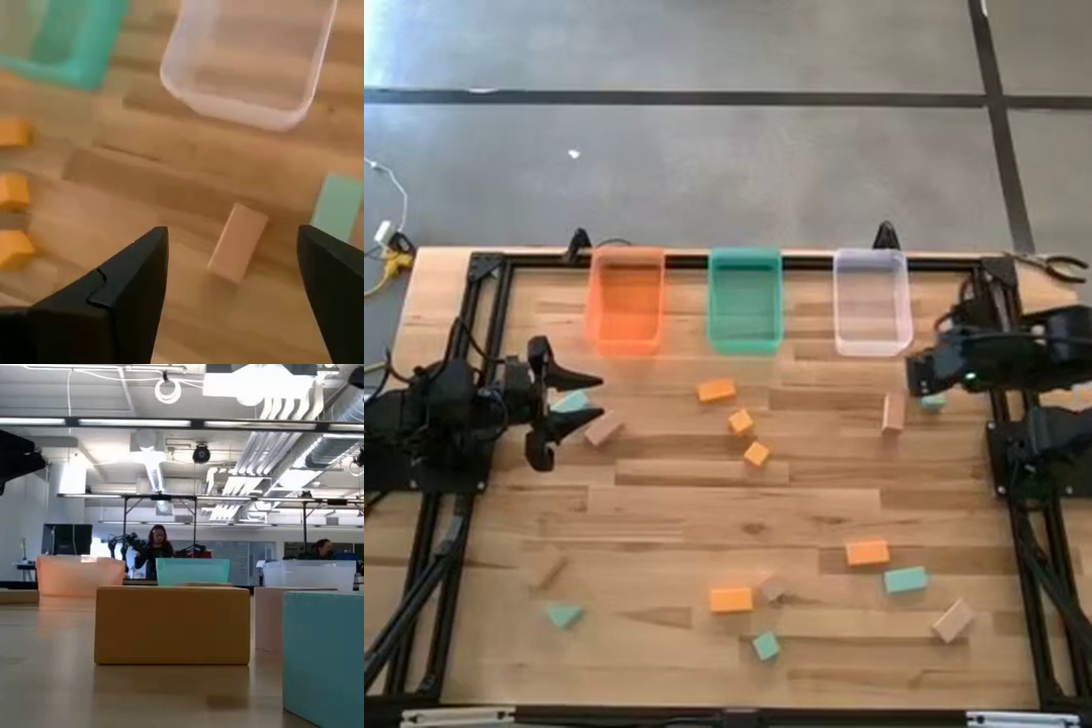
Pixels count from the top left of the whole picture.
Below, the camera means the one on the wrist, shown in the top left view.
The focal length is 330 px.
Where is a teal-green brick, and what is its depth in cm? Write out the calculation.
Location: (338, 205)
Edges: (316, 200), (358, 213)
Apparent size = sqrt((358 - 316)^2 + (213 - 200)^2) = 44 px
Physical size: about 3.3 cm
Depth = focal length * physical size / apparent size = 330 * 3.3 / 44 = 24.8 cm
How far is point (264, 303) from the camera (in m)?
0.29
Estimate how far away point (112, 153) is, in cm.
34.6
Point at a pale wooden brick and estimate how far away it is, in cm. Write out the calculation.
Location: (237, 242)
Edges: (223, 276), (252, 209)
Apparent size = sqrt((252 - 223)^2 + (276 - 209)^2) = 73 px
Physical size: about 6.2 cm
Depth = focal length * physical size / apparent size = 330 * 6.2 / 73 = 28.0 cm
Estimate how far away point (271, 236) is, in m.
0.30
